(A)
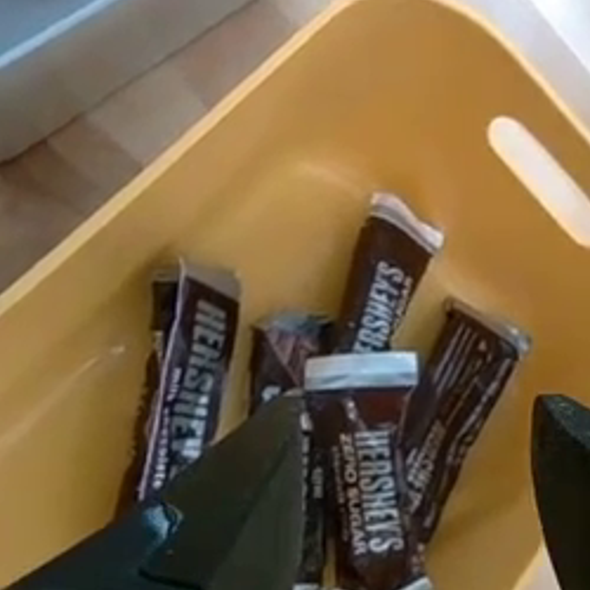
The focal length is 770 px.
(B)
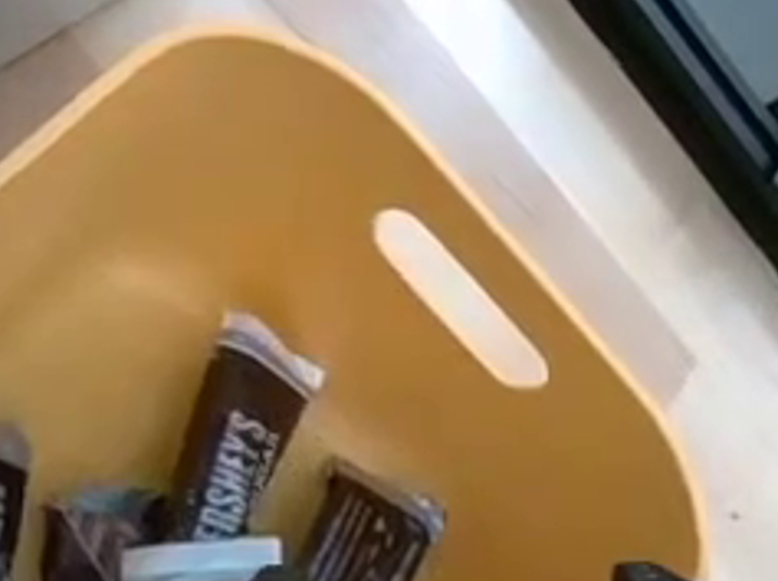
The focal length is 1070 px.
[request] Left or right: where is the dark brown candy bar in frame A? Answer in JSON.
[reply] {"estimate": "right"}
